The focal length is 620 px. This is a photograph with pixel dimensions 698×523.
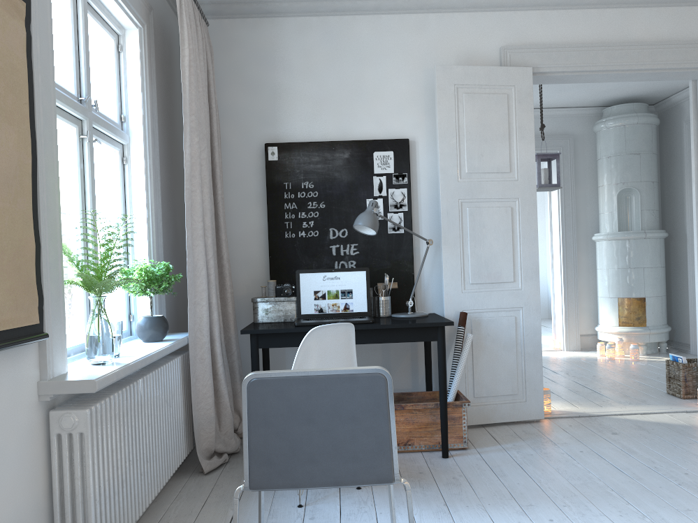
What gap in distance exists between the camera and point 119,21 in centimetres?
311

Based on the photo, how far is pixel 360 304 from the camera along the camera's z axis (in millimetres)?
3748

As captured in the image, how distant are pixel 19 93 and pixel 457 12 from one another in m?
3.10

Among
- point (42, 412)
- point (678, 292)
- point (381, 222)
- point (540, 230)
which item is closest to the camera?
point (42, 412)

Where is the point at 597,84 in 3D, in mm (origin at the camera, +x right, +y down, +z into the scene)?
(2501, -1776, 6257)

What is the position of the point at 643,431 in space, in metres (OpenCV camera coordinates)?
(1.81, 1.04, 3.78)

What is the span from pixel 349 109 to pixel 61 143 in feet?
6.77

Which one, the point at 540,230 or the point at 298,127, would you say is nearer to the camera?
the point at 298,127

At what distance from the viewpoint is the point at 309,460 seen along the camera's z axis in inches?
70.2

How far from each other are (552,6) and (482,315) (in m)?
2.11

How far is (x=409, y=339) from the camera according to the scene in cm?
341

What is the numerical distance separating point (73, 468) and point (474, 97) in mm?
3159

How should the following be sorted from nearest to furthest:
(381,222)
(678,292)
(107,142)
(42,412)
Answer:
(42,412), (107,142), (381,222), (678,292)

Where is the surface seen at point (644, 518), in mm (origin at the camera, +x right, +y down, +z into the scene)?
(1213, 1055, 2516)

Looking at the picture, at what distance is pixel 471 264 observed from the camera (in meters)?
4.00

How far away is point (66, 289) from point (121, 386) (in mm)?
468

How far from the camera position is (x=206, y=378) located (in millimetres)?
3321

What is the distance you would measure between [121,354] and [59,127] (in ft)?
3.13

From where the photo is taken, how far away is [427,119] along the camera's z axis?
415 centimetres

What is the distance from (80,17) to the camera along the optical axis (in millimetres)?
2679

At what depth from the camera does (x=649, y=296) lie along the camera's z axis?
6.61m

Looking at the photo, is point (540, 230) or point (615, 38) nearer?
point (615, 38)

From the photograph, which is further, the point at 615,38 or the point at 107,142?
the point at 615,38
